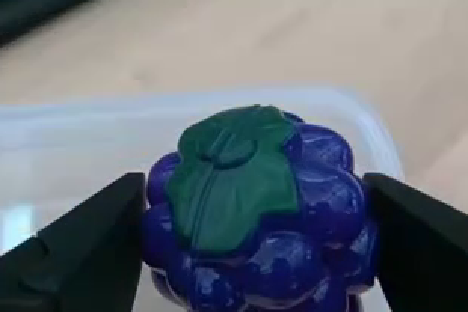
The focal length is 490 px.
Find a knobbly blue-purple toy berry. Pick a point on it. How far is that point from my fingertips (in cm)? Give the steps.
Where the fingertips would meet: pixel (260, 200), depth ~ 11.0 cm
Knobbly blue-purple toy berry: pixel (260, 231), depth ~ 8.0 cm
Forward = object depth - fingertip depth = 8.0 - 11.0 = -3.0 cm
Right of the fingertips ~ -0.3 cm
Down from the fingertips ~ 0.0 cm
Total distance = sqrt(forward**2 + right**2 + down**2) = sqrt((-3.0)**2 + (-0.3)**2 + 0.0**2) = 3.0 cm
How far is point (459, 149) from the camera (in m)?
0.231
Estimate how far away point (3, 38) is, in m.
0.214
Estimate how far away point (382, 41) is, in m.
0.249
